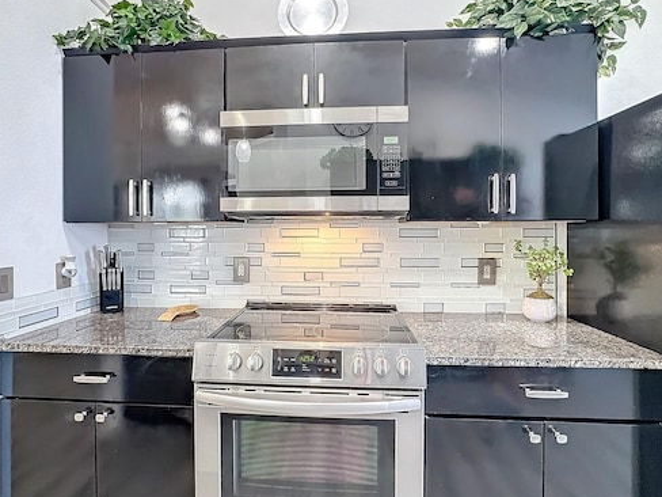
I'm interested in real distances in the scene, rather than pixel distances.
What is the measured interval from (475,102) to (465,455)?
1344mm

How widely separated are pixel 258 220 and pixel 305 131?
59cm

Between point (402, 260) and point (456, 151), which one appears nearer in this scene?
point (456, 151)

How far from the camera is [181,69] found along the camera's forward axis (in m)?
2.00

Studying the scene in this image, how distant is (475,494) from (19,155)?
2.08 meters

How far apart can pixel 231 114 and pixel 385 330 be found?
3.62 ft

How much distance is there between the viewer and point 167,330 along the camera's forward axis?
1902mm

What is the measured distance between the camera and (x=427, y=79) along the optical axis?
193cm

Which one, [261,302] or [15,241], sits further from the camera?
[261,302]

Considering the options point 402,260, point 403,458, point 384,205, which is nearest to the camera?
point 403,458

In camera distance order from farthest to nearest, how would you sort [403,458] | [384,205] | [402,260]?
[402,260], [384,205], [403,458]

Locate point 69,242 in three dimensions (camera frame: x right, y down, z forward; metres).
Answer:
(-1.22, -0.03, 2.13)

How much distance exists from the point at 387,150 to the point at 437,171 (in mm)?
233

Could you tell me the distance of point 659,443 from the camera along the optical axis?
153 centimetres

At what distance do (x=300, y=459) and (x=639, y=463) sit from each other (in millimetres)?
1094

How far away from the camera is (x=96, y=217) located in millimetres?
2053

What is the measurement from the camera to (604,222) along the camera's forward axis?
1904mm

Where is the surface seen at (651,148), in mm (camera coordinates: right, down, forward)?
(1072, -336, 1579)

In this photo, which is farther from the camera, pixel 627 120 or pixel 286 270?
pixel 286 270

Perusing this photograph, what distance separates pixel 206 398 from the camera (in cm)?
159

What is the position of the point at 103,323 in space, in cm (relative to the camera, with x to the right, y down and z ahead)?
(-100, 33, 202)

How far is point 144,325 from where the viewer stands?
200 centimetres

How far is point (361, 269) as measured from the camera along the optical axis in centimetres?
233
